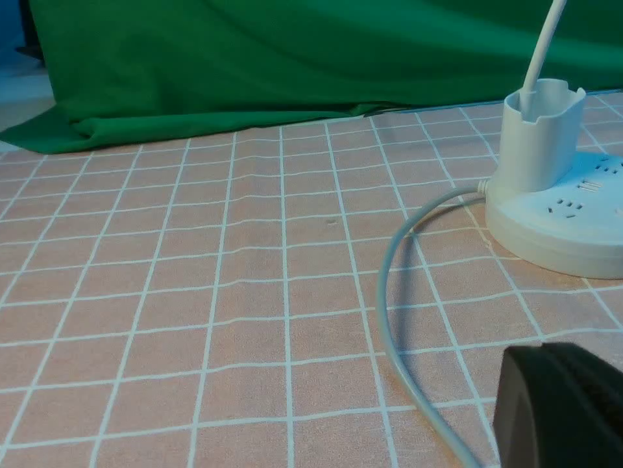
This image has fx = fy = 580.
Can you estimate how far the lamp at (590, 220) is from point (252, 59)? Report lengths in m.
0.385 metres
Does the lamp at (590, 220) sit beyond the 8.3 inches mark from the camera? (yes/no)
Yes
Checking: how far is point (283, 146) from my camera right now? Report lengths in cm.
58.1 centimetres
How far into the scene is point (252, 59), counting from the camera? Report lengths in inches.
24.3 inches
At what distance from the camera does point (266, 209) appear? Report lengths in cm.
47.8 centimetres
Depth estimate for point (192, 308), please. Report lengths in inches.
14.8 inches
